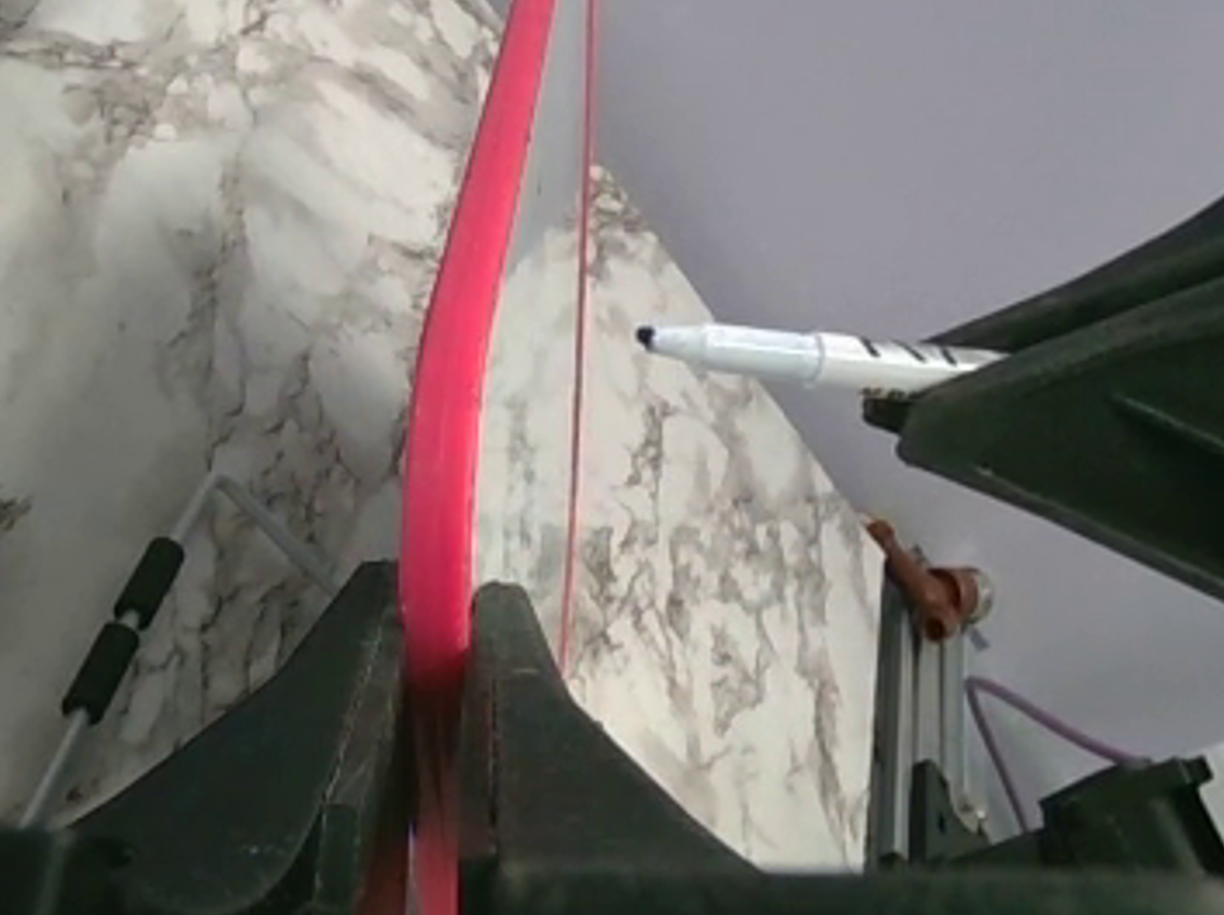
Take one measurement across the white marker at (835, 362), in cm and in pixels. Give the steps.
Actual span ~ 5.5 cm
Opposite edges: (638, 343), (959, 375)
Apparent span = sqrt((959 - 638)**2 + (375 - 343)**2) = 323 px
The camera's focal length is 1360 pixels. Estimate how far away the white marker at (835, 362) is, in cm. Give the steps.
Distance = focal length * actual span / apparent span = 1360 * 5.5 / 323 = 23.2 cm
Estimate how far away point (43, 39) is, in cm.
45.3
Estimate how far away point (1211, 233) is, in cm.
24.5
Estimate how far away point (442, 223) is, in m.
0.623
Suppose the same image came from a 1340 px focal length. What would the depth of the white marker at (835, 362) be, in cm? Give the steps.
Distance = focal length * actual span / apparent span = 1340 * 5.5 / 323 = 22.8 cm
